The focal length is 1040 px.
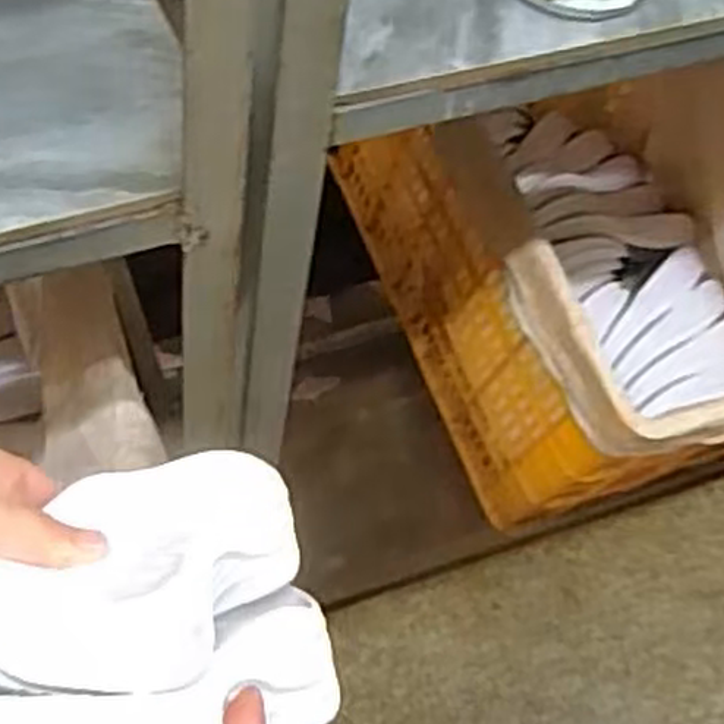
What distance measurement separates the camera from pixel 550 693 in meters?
1.432

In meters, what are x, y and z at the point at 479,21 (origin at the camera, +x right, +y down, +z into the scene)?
(0.076, -0.221, 0.669)

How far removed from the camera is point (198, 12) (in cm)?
46.4

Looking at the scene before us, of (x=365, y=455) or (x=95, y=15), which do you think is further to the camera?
(x=365, y=455)

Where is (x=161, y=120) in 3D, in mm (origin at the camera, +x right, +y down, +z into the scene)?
(-116, -141, 588)

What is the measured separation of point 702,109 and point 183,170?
133.3 centimetres

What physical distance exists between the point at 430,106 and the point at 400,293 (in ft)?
2.928

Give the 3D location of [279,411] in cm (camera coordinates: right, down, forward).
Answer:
(-6.0, 3.4, 74.5)

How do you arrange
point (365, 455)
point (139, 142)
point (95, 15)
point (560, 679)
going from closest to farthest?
point (139, 142), point (95, 15), point (560, 679), point (365, 455)

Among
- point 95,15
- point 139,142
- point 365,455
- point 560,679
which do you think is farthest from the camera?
point 365,455

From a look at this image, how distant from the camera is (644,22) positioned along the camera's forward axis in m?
0.709

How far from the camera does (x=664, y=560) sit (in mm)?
1561

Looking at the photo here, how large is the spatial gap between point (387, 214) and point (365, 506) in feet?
1.497

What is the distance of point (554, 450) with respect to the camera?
1222 mm

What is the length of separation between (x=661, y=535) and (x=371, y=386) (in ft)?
1.533

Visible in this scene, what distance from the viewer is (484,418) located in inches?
55.16

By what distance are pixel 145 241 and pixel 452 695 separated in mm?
992

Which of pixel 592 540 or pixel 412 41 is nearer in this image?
pixel 412 41

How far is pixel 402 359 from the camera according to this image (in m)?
1.633

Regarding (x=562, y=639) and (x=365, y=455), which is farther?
(x=365, y=455)

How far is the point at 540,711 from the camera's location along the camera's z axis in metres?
1.416

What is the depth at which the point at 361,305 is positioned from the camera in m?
1.823

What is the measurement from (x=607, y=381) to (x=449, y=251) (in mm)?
339
